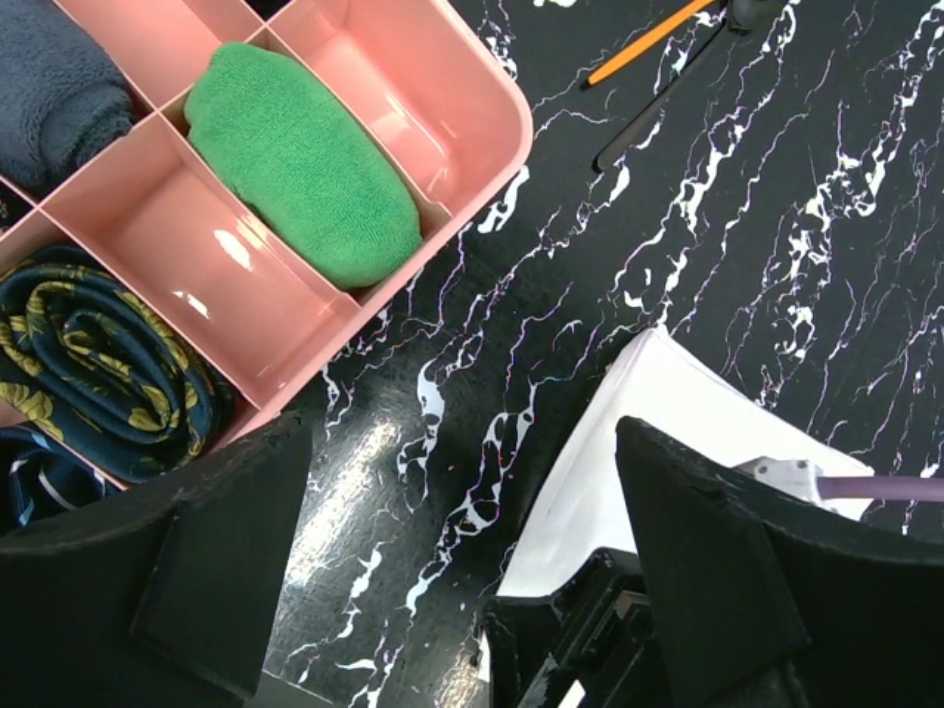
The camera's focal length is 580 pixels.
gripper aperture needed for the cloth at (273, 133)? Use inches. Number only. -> 2.3
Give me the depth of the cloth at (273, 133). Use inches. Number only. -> 9.2
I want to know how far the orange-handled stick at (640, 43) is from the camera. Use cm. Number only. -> 37.8
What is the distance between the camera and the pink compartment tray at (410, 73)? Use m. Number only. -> 0.301
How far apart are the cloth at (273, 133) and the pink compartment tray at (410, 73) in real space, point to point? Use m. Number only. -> 0.102
